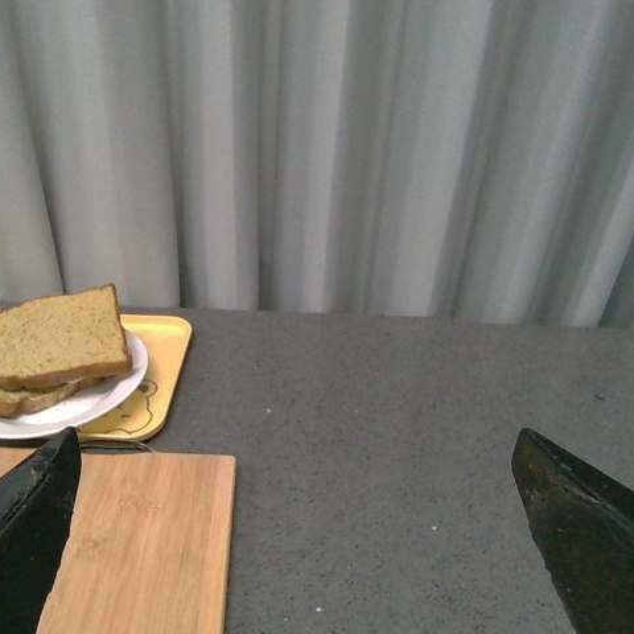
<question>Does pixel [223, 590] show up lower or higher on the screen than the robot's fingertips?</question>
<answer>Lower</answer>
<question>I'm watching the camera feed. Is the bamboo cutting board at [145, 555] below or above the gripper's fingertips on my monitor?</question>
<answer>Below</answer>
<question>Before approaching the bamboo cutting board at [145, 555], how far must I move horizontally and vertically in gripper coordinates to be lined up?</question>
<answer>Left: 7.8 cm; down: 26.6 cm</answer>
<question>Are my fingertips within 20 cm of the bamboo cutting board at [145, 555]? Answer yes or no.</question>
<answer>No</answer>
